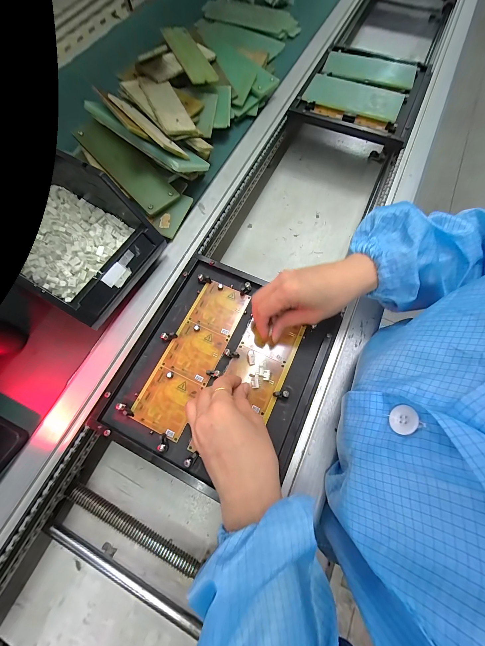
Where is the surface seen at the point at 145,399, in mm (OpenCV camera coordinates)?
(-123, 96, 317)

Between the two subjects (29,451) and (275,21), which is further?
(275,21)

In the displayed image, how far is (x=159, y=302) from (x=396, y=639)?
14.78 inches

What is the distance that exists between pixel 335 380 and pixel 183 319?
0.716ft

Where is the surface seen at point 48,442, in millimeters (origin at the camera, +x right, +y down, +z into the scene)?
(-230, 142, 297)

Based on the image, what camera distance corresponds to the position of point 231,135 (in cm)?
46.8

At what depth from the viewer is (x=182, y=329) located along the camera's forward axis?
34.9 cm

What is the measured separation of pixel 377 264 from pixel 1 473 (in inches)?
18.78

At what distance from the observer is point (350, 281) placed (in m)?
0.267

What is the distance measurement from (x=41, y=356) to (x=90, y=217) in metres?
0.201

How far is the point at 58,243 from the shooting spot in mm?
336

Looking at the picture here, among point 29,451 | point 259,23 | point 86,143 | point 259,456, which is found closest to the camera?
point 259,456

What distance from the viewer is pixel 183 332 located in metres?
0.347

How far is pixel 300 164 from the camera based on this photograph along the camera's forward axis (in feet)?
1.971

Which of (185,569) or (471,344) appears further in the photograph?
(185,569)

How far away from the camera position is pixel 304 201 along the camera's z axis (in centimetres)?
56.1

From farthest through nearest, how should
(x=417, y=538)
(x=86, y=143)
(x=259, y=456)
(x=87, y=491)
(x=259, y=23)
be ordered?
1. (x=259, y=23)
2. (x=86, y=143)
3. (x=87, y=491)
4. (x=259, y=456)
5. (x=417, y=538)

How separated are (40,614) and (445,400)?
53.9 cm

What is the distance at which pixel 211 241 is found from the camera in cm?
41.3

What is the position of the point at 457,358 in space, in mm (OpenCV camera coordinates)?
(156, 26, 182)

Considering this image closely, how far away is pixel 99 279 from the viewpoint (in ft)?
1.010

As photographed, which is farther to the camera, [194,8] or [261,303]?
[194,8]

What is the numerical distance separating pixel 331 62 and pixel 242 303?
0.601 metres
